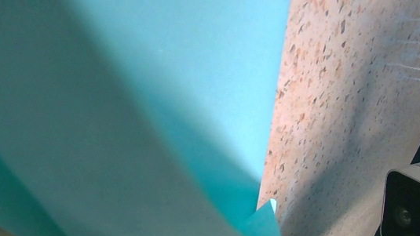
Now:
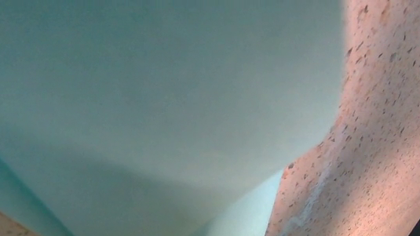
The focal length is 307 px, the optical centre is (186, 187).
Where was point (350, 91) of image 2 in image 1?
[317, 128]
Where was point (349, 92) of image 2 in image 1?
[316, 128]
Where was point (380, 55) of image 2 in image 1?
[337, 98]
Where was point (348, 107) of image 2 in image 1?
[316, 140]
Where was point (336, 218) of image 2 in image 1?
[311, 230]
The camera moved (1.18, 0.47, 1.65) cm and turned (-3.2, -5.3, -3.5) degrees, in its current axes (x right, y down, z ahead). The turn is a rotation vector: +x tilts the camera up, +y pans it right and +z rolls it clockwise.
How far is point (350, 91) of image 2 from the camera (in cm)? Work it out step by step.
In image 1: (317, 128)
Lens distortion: small
With the camera's turn undone = (317, 128) rotated by (3.2, 5.3, 3.5) degrees = (358, 116)
Shift in y = 116 - 91 = 25 px
Pixels from centre = 116 - 187 = -71 px
Depth = (focal length · move down - pixels from centre · move ahead) / shift = (307 · 0.47 - (-71) · 1.65) / 25 = (144.29 - (-117.15)) / 25 = 261.44 / 25 = 10.5 cm
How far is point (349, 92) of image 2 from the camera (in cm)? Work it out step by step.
In image 1: (316, 128)
Lens distortion: small
With the camera's turn undone = (316, 128) rotated by (3.2, 5.3, 3.5) degrees = (357, 116)
Shift in y = 116 - 92 = 24 px
Pixels from centre = 116 - 187 = -71 px
Depth = (focal length · move down - pixels from centre · move ahead) / shift = (307 · 0.47 - (-71) · 1.65) / 24 = (144.29 - (-117.15)) / 24 = 261.44 / 24 = 10.9 cm
